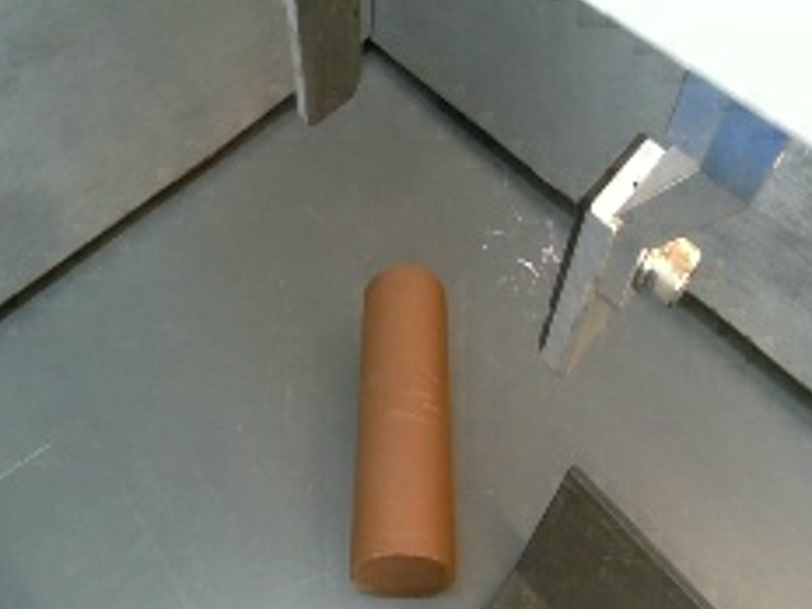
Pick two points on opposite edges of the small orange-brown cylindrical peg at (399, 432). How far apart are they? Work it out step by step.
Physical size ≈ 3.7 cm
Endpoints: (358, 432), (449, 432)
Size in pixels = 449 − 358 = 91 px
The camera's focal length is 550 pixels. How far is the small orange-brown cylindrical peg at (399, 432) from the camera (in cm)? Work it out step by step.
Depth = focal length × physical size ÷ size in pixels = 550 × 3.7 ÷ 91 = 22.4 cm
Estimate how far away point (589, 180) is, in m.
0.309
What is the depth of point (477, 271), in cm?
30.2
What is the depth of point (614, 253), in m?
0.107
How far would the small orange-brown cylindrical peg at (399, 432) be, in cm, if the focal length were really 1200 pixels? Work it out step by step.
Depth = focal length × physical size ÷ size in pixels = 1200 × 3.7 ÷ 91 = 48.8 cm
